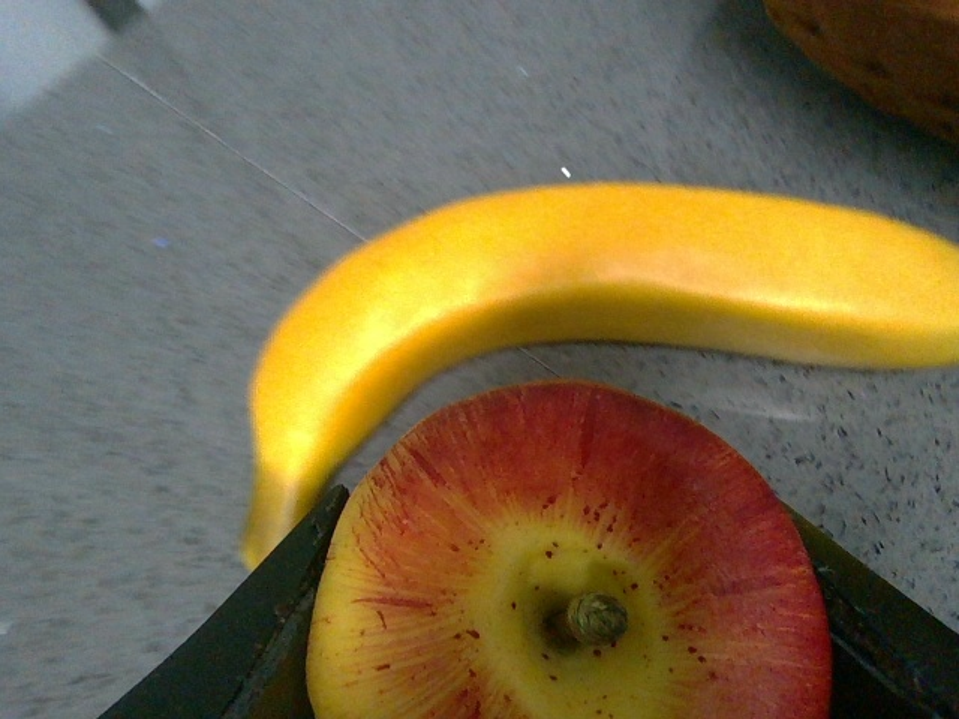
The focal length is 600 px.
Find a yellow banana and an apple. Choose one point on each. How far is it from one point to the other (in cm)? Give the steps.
Yellow banana: at (776, 277), depth ≈ 13.5 cm
Apple: at (561, 553), depth ≈ 6.8 cm
Difference in the image plane ≈ 7.2 cm
Depth difference = 13.5 - 6.8 = 6.7 cm
Total distance = sqrt(difference in the image plane^2 + depth difference^2) = sqrt(7.2^2 + 6.7^2) = 9.8 cm
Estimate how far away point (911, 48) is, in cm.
14.9
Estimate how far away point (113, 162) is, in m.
0.249
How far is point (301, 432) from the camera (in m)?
0.152
